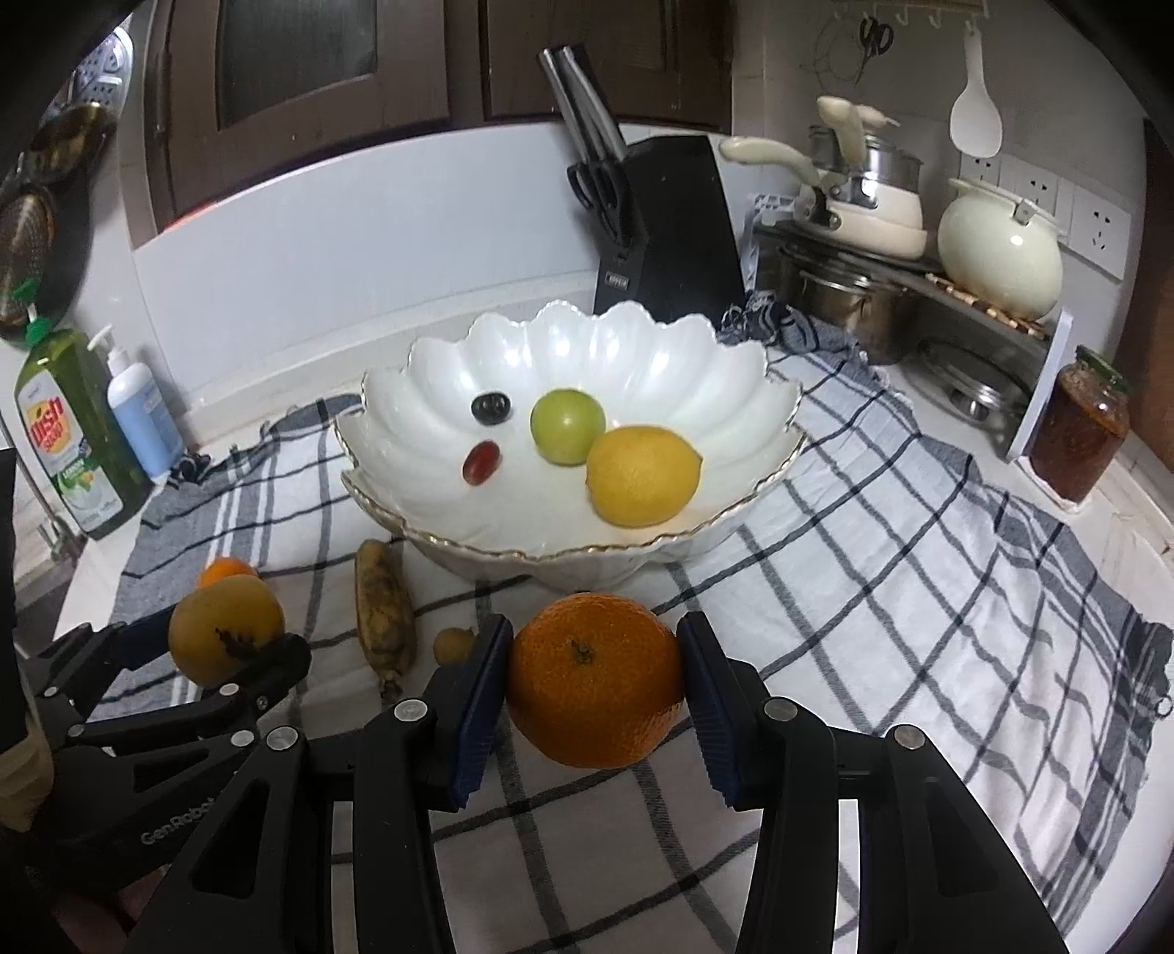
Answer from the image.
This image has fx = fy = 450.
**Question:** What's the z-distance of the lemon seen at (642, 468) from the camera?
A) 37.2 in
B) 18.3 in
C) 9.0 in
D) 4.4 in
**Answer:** C

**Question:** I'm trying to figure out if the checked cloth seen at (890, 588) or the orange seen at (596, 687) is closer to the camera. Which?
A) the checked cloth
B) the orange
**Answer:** B

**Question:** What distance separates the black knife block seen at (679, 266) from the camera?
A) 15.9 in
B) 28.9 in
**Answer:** A

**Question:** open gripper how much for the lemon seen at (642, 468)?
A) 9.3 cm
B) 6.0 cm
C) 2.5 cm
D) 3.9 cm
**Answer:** B

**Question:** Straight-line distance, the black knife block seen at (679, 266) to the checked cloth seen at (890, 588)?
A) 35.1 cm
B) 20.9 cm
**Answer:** A

